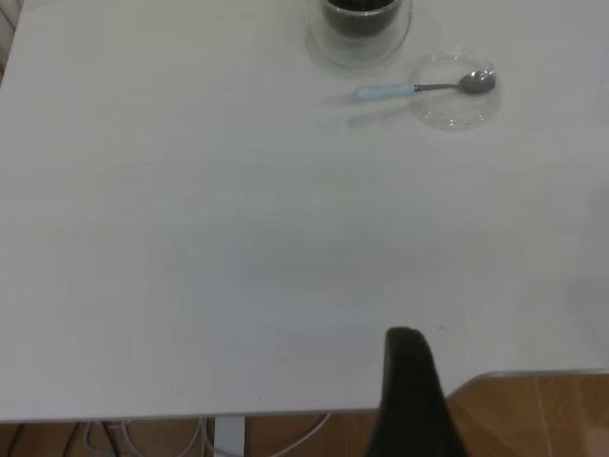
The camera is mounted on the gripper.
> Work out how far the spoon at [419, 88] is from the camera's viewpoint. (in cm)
57.1 cm
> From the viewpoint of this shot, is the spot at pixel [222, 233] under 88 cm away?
yes
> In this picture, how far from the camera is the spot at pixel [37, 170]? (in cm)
55.4 cm
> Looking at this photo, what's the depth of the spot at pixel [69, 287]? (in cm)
50.3 cm
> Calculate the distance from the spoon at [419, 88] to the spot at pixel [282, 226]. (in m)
0.196 m
